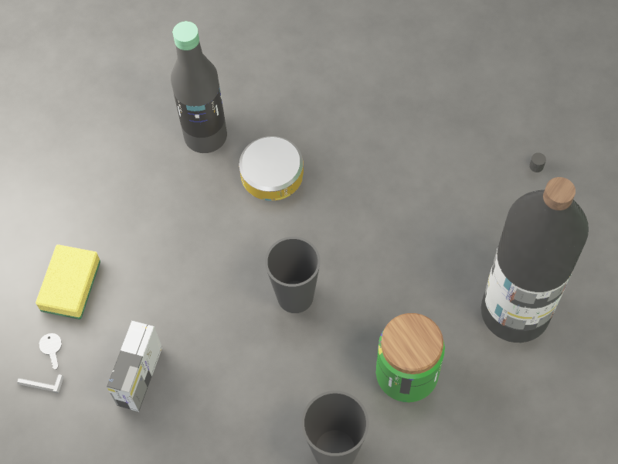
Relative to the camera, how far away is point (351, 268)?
142.6 centimetres

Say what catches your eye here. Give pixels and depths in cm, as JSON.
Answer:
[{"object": "hex key", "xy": [42, 385], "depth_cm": 135.5}, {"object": "sponge", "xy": [68, 281], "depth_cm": 139.7}]

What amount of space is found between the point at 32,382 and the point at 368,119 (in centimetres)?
57.0

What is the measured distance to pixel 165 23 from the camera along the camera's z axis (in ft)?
5.29

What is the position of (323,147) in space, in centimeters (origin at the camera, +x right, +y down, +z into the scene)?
(2.0, -11.6, 151.1)

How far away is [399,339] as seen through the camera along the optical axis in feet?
4.14

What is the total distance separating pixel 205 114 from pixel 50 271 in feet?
0.93

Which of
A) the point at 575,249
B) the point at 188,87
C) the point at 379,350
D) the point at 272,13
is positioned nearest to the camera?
the point at 575,249

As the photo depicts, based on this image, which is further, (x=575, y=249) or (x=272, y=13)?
(x=272, y=13)

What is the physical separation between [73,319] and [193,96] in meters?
0.32

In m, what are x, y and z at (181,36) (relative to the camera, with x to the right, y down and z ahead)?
(-0.151, -0.232, 1.315)

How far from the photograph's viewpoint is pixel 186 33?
1.32 meters

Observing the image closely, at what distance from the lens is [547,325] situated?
137.1 centimetres

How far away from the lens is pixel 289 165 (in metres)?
1.46

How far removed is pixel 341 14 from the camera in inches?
63.51

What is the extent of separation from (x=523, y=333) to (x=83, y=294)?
0.55 meters

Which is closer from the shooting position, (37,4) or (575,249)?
(575,249)

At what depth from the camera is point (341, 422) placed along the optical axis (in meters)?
1.30
